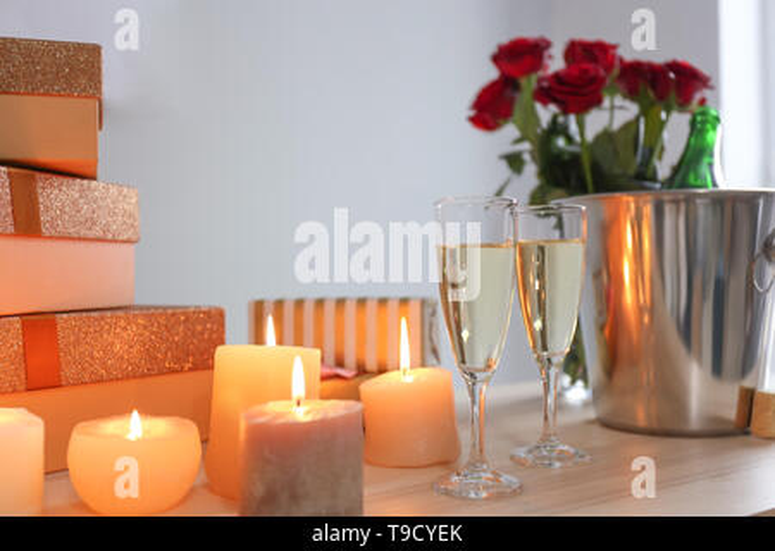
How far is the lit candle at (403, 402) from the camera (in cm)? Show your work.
Endpoints: (401, 317), (412, 467)
True span ≈ 13.0 cm
Apparent span = √((412 − 401)² + (467 − 317)²) = 150 px
Focal length ≈ 730 px
Distance from the camera = focal length × true span ÷ apparent span = 730 × 13.0 ÷ 150 = 63.3 cm
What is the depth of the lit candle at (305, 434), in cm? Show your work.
Endpoints: (298, 356), (298, 516)
True span ≈ 9.3 cm
Apparent span = 516 − 356 = 160 px
Distance from the camera = focal length × true span ÷ apparent span = 730 × 9.3 ÷ 160 = 42.4 cm
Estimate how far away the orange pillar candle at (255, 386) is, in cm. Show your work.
Endpoints: (234, 345), (234, 500)
True span ≈ 11.2 cm
Apparent span = 500 − 345 = 155 px
Distance from the camera = focal length × true span ÷ apparent span = 730 × 11.2 ÷ 155 = 52.7 cm
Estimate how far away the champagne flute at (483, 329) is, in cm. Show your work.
Endpoints: (476, 195), (479, 498)
True span ≈ 21.7 cm
Apparent span = √((479 − 476)² + (498 − 195)²) = 303 px
Distance from the camera = focal length × true span ÷ apparent span = 730 × 21.7 ÷ 303 = 52.3 cm
